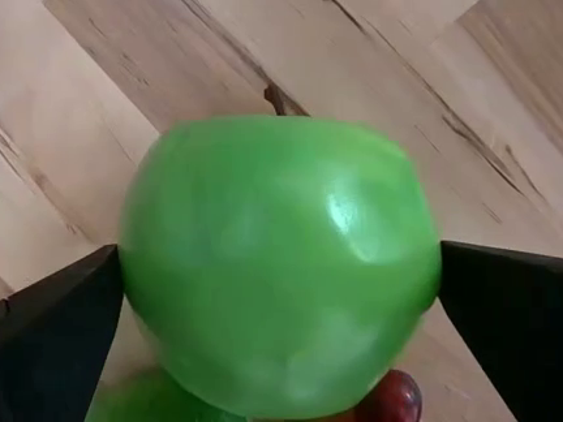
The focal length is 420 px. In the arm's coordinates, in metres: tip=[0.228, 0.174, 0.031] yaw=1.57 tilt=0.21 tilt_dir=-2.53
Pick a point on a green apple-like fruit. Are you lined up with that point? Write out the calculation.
Green apple-like fruit: at (279, 259)
Spot straight below the gripper: (281, 258)
Error right in the picture: about 0.001 m
Error up in the picture: about 0.010 m
Picture right, in the arm's axes = (cos(yaw), sin(yaw)) = (cos(1.57), sin(1.57)) = (0.001, 1.000)
Picture up, in the arm's axes = (-sin(yaw), cos(yaw)) = (-1.000, 0.001)
Move = error right * picture right + error up * picture up = 0.001 * (0.001, 1.000) + 0.010 * (-1.000, 0.001) = (-0.010, 0.001) m
New position = tip + move = (0.228, 0.174) + (-0.010, 0.001) = (0.218, 0.175) m
Distance to move = sqrt((-0.010)^2 + 0.001^2) = 0.010 m
Lined up (within 0.02 m)? 0.010 < 0.02, so yes
